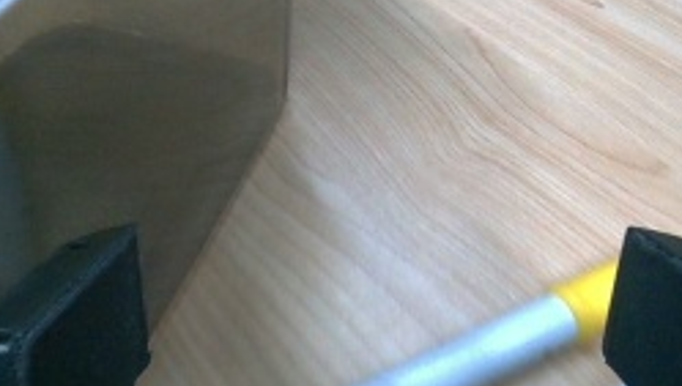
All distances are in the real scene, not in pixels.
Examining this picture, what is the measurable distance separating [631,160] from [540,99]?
4.0 centimetres

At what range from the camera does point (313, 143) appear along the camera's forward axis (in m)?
0.218

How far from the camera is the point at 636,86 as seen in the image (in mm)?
237

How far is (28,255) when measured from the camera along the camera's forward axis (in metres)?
0.104

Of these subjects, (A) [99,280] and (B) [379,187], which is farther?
(B) [379,187]

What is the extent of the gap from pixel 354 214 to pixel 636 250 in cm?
12.1

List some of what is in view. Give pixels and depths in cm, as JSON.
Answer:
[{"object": "yellow-capped marker", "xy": [450, 368], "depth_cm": 15.1}]

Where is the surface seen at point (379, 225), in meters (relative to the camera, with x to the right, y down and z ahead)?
(0.012, 0.011, 0.195)

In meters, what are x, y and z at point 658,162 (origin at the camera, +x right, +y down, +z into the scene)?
(0.110, -0.010, 0.213)

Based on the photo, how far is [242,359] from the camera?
6.52 inches

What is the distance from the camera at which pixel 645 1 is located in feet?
0.891

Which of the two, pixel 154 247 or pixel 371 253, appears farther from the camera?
pixel 371 253

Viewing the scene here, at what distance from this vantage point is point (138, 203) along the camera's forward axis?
14.5 centimetres

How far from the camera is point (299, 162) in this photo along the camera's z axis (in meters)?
0.212

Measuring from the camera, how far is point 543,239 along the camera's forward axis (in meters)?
0.192

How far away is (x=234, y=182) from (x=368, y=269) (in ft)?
0.177

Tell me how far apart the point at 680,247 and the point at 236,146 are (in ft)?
0.458
